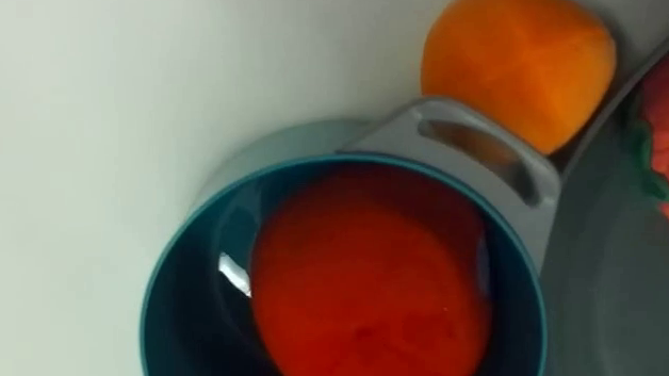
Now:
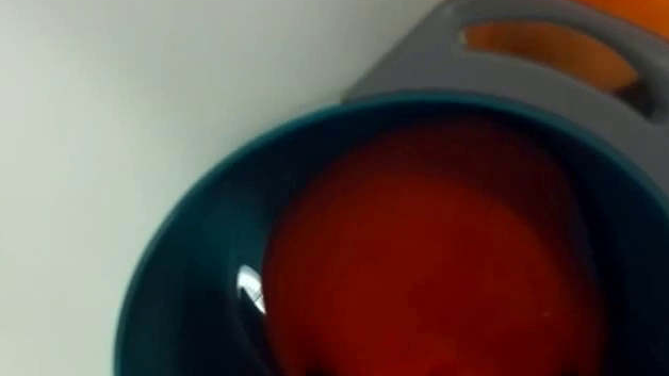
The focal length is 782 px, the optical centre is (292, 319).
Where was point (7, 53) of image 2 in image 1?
[69, 36]
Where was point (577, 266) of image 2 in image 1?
[468, 285]
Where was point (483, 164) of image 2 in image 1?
[418, 206]
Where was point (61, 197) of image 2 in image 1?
[89, 156]
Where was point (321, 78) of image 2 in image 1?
[310, 105]
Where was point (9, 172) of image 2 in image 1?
[50, 128]
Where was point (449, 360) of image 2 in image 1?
[372, 334]
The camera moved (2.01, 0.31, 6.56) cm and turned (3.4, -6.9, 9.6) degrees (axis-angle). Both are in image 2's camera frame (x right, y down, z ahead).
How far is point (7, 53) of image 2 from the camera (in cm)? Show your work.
Same point in image 1: (69, 36)
Lens distortion: small
Corrected for the turn = (69, 36) rotated by (-3.4, 6.9, -9.6) degrees = (133, 126)
Parallax in x = 133 − 7 = 126 px
Pixels from centre = 133 − 292 = -159 px
Depth = (focal length × move right − pixels from centre × move ahead) / parallax = (782 × 2.01 − (-159) × 6.56) / 126 = (1571.82 − (-1043.04)) / 126 = 2614.86 / 126 = 20.8 cm
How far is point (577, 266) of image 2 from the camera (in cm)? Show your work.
Same point in image 1: (468, 285)
Lens distortion: small
Corrected for the turn = (468, 285) rotated by (-3.4, 6.9, -9.6) degrees = (565, 293)
Parallax in y = 293 − 266 = 27 px
Pixels from centre = 293 − 319 = -26 px
Depth = (focal length × move down − pixels from centre × move ahead) / parallax = (782 × 0.31 − (-26) × 6.56) / 27 = (242.42 − (-170.56)) / 27 = 412.98 / 27 = 15.3 cm
